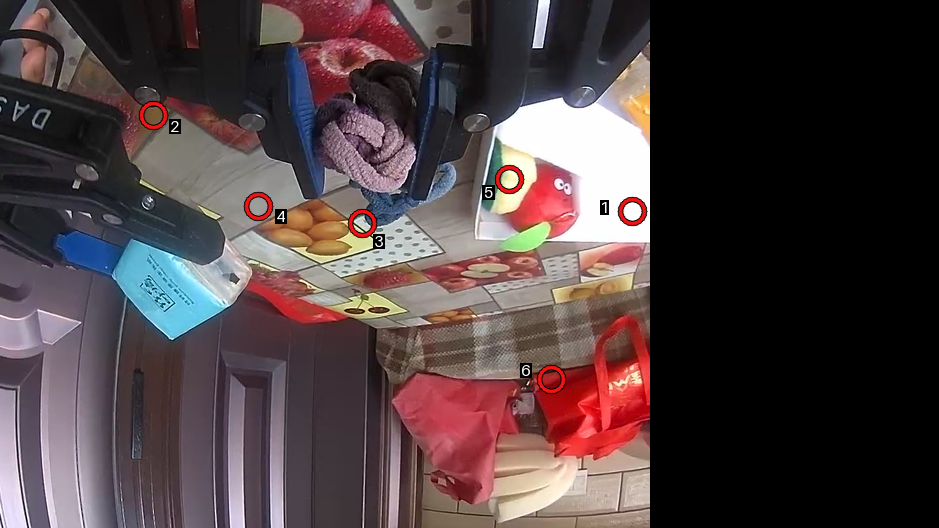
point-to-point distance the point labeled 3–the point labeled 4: 11.2 centimetres
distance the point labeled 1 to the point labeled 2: 42.7 centimetres
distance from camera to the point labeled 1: 24.1 centimetres
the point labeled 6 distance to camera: 64.5 centimetres
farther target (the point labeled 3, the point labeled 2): The point labeled 3
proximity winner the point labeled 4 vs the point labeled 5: The point labeled 5
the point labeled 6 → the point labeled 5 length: 66.4 centimetres
